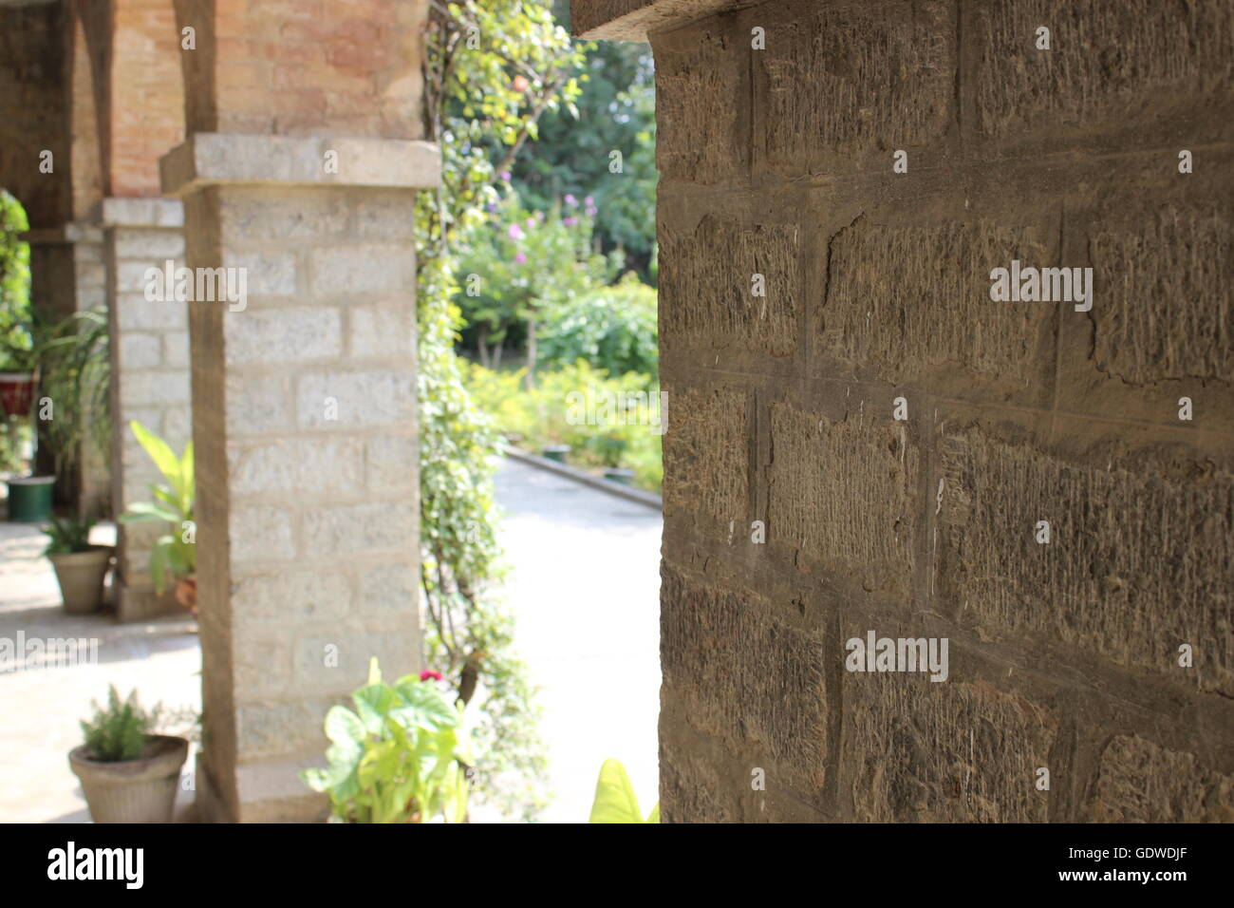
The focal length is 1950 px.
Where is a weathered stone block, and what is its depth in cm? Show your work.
Position in the image: (930, 302)
Edge pixels: (827, 292), (1054, 314)
Apparent span = √((1054 - 827)² + (314 - 292)²) = 228 px
Real span ≈ 29.4 cm
Distance from the camera = focal length · real span / apparent span = 1950 · 29.4 / 228 = 251.4 cm
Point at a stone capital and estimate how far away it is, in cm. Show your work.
Position in the image: (297, 162)
Edge pixels: (159, 162), (440, 162)
Apparent span = 440 - 159 = 281 px
Real span ≈ 67.5 cm
Distance from the camera = focal length · real span / apparent span = 1950 · 67.5 / 281 = 468.4 cm
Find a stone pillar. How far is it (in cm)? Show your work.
Position in the image: (301, 444)
Edge pixels: (287, 816), (311, 139)
Apparent span = √((311 - 287)² + (816 - 139)²) = 677 px
Real span ≈ 166.5 cm
Distance from the camera = focal length · real span / apparent span = 1950 · 166.5 / 677 = 479.6 cm
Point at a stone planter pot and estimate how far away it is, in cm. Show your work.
Position in the image: (132, 782)
Edge pixels: (85, 793), (183, 765)
Apparent span = √((183 - 85)² + (793 - 765)²) = 102 px
Real span ≈ 25.8 cm
Distance from the camera = focal length · real span / apparent span = 1950 · 25.8 / 102 = 493.2 cm
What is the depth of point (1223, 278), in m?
2.336
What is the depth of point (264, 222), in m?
4.724
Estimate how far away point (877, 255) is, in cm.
255.8
